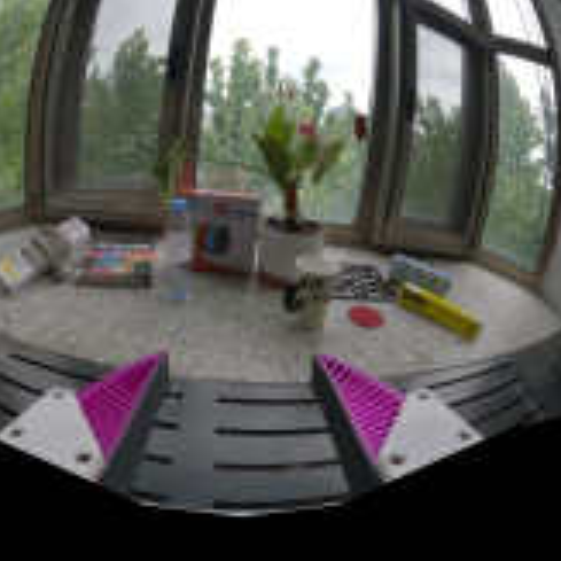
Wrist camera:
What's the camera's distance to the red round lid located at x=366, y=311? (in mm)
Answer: 715
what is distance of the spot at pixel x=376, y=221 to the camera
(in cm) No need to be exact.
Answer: 110
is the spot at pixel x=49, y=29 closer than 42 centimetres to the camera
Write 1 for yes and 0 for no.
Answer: 0
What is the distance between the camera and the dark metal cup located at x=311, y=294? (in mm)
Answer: 578
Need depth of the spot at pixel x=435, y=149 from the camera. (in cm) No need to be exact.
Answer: 107
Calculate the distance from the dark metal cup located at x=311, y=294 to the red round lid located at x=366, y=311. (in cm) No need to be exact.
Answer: 21
